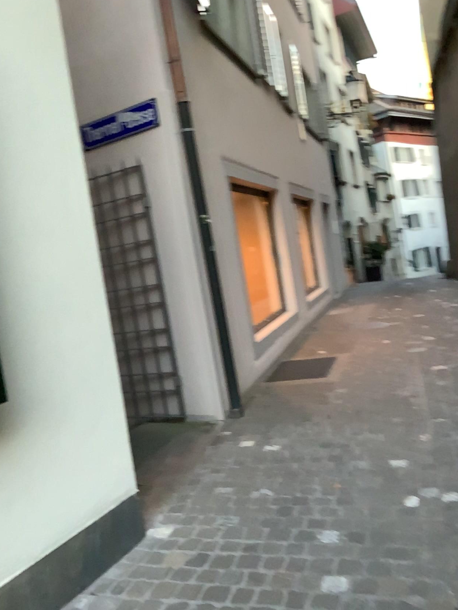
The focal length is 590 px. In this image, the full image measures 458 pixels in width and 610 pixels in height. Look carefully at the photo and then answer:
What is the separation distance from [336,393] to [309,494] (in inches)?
74.8

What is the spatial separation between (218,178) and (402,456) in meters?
2.54

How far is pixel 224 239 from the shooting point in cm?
476

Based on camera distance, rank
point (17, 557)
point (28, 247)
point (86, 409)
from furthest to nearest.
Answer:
point (86, 409)
point (28, 247)
point (17, 557)

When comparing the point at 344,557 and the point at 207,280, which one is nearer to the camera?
the point at 344,557

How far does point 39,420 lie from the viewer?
2.35m

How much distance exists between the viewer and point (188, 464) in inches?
151

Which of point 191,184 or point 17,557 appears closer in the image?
point 17,557

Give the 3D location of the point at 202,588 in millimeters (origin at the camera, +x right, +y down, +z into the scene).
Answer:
(-109, 1141, 2397)

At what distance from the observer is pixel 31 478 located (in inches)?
90.1

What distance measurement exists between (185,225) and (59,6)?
2.00 m

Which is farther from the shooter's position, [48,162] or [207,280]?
[207,280]

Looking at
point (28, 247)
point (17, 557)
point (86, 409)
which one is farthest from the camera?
point (86, 409)

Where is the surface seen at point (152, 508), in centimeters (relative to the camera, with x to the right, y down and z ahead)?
(-41, 109, 318)

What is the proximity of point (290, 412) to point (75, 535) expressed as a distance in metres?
2.47

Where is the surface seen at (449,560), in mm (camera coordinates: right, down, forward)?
(889, 1032, 2419)

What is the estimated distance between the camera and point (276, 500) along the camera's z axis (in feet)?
10.2

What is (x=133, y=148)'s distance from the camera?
479 cm

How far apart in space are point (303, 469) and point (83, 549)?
1433mm

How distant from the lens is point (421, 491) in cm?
302

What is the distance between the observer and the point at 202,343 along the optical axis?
183 inches

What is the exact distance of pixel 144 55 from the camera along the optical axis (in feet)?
15.1

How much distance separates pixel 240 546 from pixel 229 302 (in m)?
2.41
